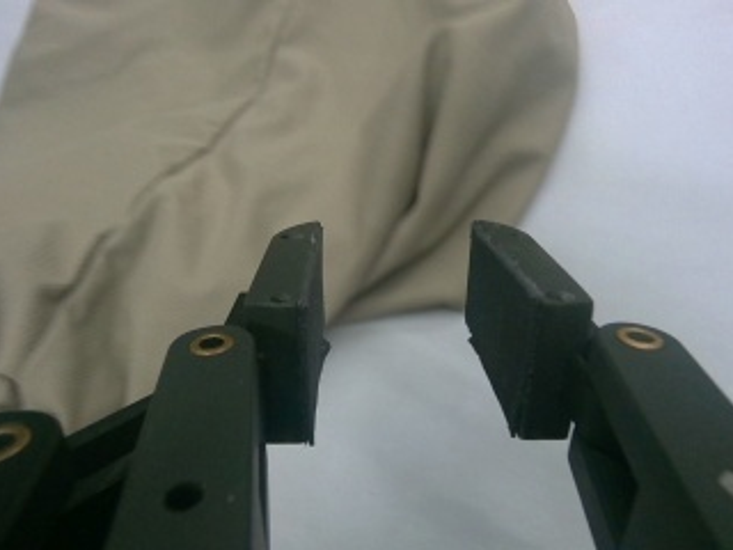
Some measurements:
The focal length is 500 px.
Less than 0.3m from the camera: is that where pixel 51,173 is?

yes

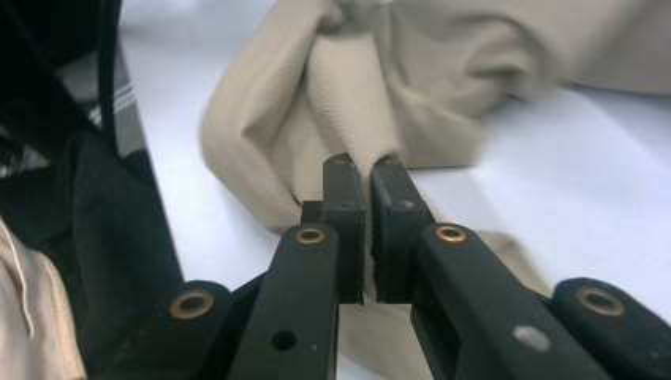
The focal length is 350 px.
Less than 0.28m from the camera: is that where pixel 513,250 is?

yes

